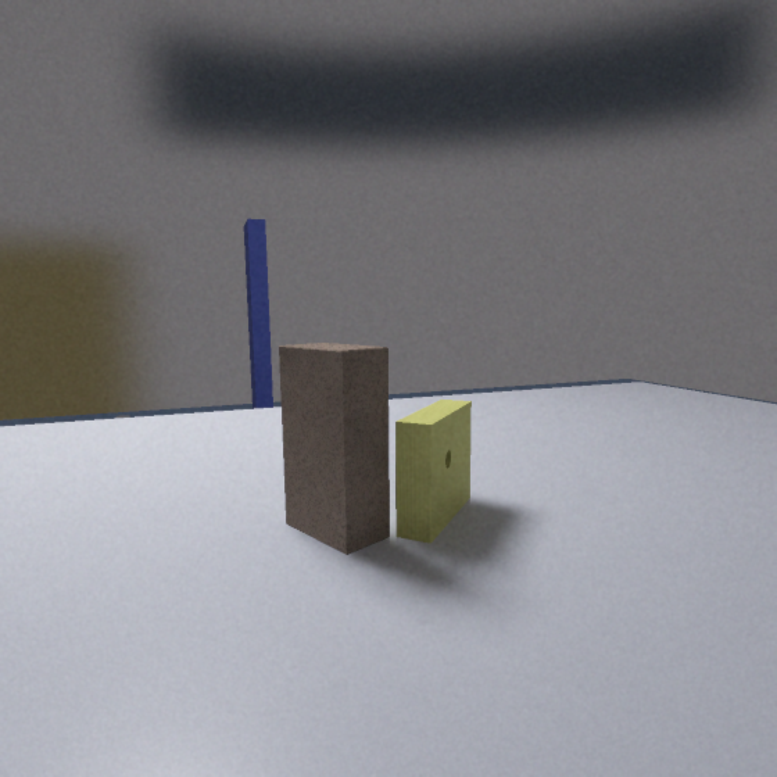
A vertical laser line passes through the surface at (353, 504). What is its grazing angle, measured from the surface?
~0 degrees
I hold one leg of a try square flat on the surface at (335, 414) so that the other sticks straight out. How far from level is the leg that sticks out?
~0 degrees
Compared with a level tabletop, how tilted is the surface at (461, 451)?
~90 degrees
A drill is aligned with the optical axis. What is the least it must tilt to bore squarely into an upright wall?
~9 degrees
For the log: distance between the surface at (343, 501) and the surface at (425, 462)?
~2.4 inches
